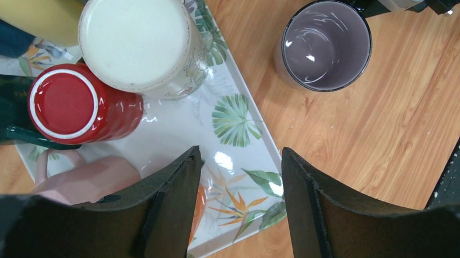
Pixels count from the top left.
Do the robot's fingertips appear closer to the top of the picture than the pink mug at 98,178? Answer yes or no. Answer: Yes
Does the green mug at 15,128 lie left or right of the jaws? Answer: Left
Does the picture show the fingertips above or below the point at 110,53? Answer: Below
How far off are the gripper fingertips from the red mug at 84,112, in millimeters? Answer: 184 mm
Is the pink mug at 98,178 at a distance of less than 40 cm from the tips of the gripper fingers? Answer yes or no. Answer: Yes
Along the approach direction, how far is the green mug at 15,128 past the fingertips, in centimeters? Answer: 7.2 cm
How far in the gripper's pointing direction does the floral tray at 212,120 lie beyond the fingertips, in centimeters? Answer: 12.9 cm
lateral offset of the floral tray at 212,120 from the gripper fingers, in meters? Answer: Left 0.040 m
